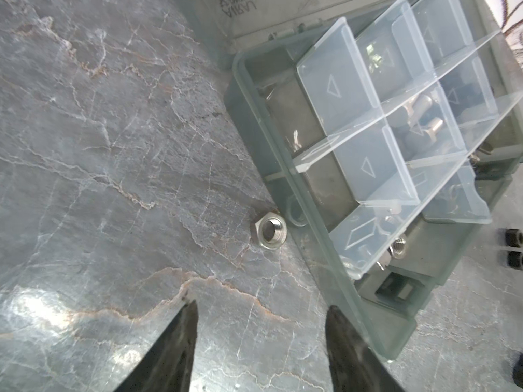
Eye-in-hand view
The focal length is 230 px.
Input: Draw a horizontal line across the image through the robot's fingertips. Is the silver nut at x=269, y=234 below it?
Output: no
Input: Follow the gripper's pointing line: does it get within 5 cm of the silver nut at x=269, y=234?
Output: yes
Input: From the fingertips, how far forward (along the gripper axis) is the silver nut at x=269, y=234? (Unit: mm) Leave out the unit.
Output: 74
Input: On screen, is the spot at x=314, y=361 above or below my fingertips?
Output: below
